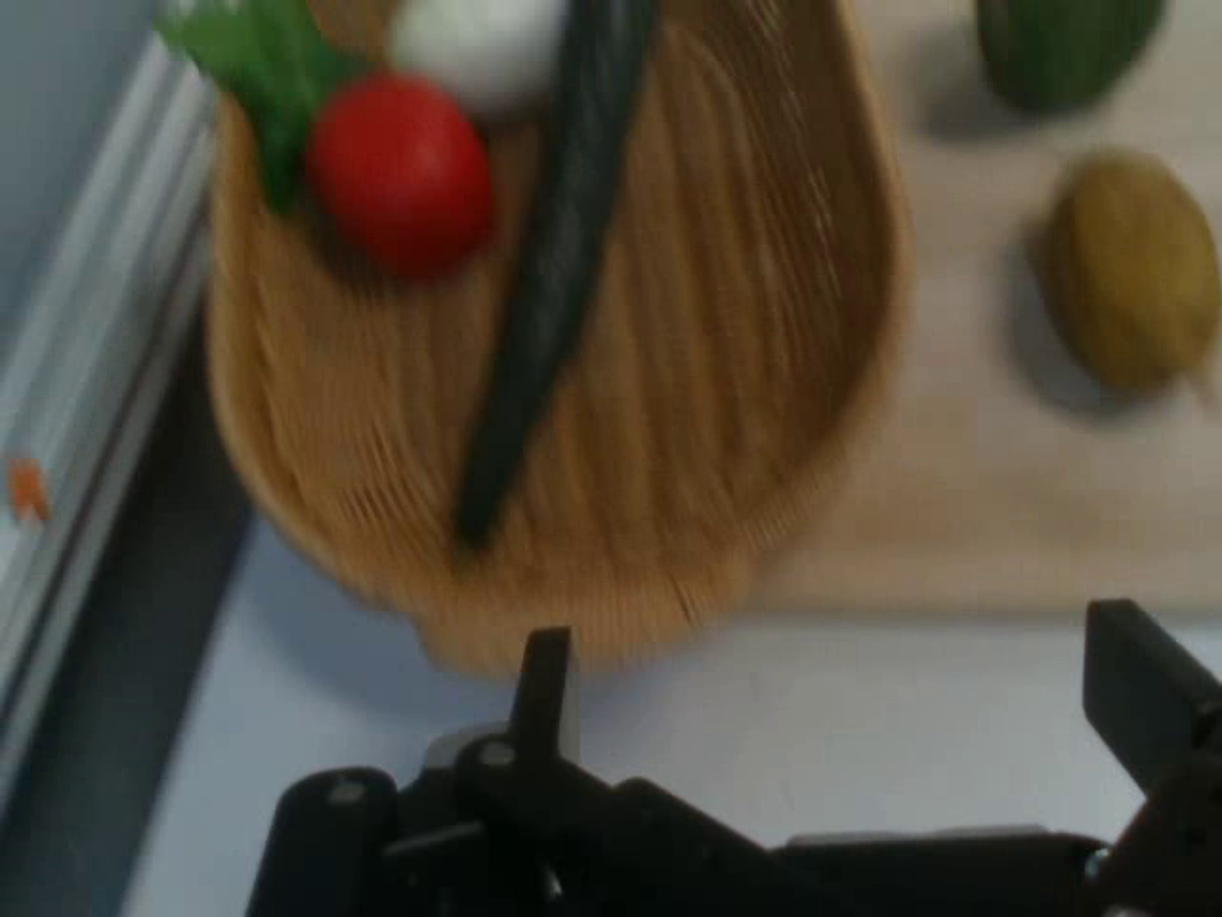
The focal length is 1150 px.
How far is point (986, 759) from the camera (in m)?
0.417
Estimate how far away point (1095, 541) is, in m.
0.428
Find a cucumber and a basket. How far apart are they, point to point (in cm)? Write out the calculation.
Cucumber: at (554, 270), depth ≈ 46.7 cm
Basket: at (764, 383), depth ≈ 46.3 cm
Gap in the image plane ≈ 9.6 cm
Depth gap = 46.7 − 46.3 = 0.4 cm
Total distance = √(gap in the image plane² + depth gap²) = √(9.6² + 0.4²) = 9.6 cm
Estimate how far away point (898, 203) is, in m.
0.406
